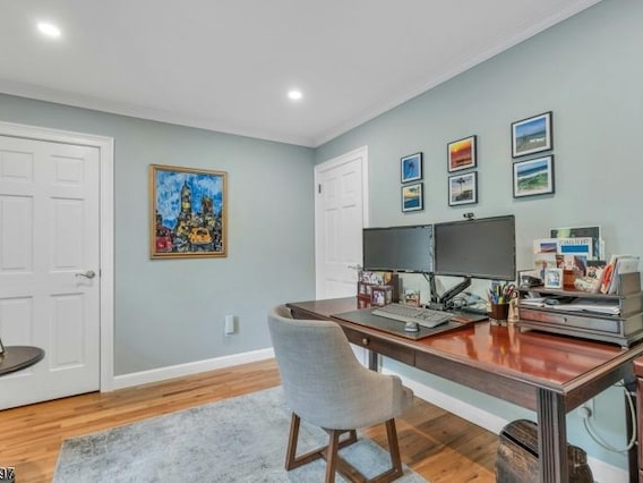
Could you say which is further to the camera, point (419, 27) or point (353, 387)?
point (419, 27)

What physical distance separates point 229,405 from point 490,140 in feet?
8.27

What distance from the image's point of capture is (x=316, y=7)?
5.76 feet

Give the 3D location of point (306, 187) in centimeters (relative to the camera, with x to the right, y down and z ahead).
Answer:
(-17, -60, 387)

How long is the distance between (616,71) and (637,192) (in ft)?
1.88

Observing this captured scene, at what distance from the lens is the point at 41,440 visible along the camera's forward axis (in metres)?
2.10

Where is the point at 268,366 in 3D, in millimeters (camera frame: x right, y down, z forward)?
(-509, 1202, 3351)

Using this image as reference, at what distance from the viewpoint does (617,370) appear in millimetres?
1262

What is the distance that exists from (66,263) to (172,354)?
114 cm

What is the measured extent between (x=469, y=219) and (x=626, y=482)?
4.51ft

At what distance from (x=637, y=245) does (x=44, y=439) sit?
337cm

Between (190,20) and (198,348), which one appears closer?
(190,20)

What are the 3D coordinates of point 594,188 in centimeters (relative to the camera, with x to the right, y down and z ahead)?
(132, -26, 172)

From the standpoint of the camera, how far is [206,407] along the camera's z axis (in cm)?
250

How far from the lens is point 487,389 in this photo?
1235 mm

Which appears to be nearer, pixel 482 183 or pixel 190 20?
pixel 190 20

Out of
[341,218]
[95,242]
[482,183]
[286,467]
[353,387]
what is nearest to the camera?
[353,387]

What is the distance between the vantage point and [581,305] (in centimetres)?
147

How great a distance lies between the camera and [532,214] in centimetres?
197

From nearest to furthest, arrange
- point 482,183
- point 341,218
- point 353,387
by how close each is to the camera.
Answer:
point 353,387
point 482,183
point 341,218

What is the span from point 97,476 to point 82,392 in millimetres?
1274

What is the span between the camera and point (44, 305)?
2646 millimetres

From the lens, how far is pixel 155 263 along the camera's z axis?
304 cm
